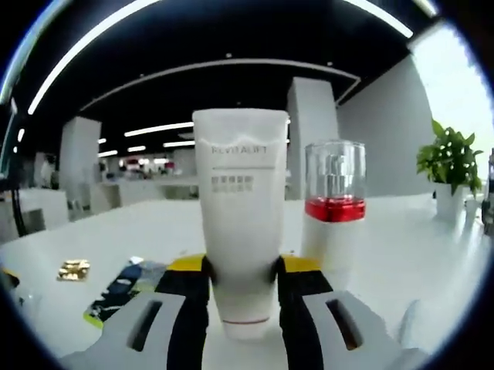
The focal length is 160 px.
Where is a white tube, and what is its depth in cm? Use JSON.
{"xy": [241, 142], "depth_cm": 8.1}
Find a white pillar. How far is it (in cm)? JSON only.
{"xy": [311, 107], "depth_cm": 221.9}
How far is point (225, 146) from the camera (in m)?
0.081
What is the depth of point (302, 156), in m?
2.235
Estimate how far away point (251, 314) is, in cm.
9.4
